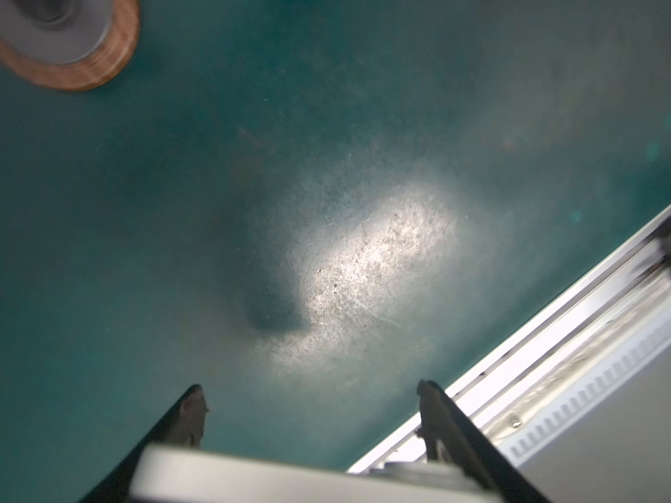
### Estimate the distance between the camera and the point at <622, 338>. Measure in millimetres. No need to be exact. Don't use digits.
three hundred seventeen millimetres

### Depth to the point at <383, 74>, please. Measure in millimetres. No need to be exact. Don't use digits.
two hundred nine millimetres

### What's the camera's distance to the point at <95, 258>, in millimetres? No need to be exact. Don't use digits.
one hundred eighty-five millimetres

